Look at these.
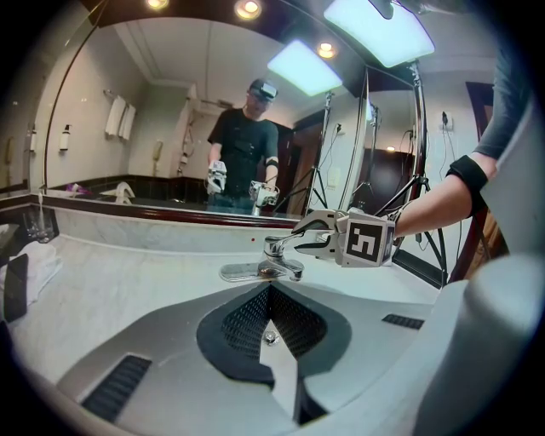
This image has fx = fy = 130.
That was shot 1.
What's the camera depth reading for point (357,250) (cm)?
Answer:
16.7 cm
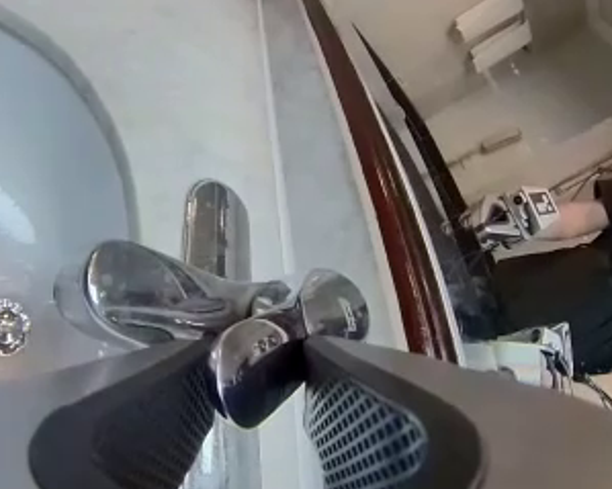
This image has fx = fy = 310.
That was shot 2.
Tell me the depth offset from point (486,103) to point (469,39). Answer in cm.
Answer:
-29.2 cm
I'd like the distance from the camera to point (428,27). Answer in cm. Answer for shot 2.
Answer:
114.4 cm
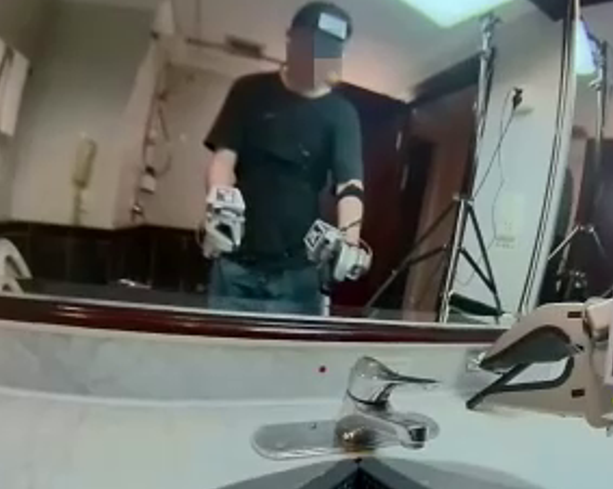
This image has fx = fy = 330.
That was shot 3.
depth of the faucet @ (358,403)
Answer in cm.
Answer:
35.7 cm
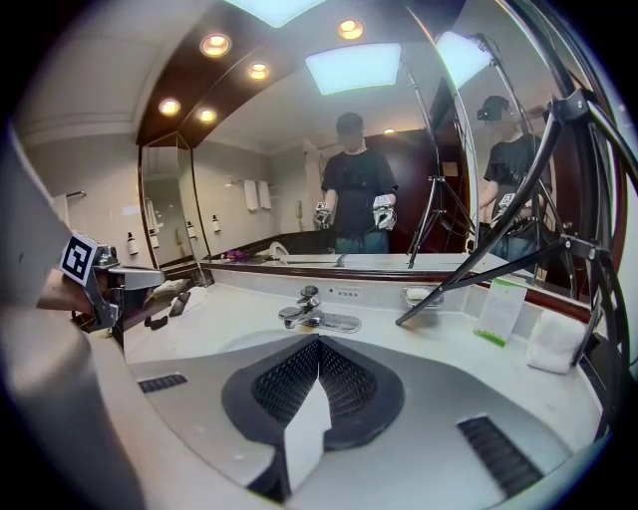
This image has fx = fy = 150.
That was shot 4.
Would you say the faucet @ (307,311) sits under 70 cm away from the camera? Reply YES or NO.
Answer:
YES
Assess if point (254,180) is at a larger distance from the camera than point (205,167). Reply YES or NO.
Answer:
YES
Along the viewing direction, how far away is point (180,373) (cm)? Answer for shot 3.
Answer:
40.4 cm
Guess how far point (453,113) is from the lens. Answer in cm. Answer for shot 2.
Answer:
157.1 cm
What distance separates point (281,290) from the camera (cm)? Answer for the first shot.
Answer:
8.6 cm
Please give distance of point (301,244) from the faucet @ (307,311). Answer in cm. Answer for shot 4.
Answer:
172.7 cm
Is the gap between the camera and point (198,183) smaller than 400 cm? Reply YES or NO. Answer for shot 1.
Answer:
YES
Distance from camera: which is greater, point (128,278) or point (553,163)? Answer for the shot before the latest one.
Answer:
Point (128,278)
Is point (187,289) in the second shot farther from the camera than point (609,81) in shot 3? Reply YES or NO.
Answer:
NO
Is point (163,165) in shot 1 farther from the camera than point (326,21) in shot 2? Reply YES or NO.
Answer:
YES
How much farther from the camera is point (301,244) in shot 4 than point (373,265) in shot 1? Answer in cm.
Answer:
191.0 cm
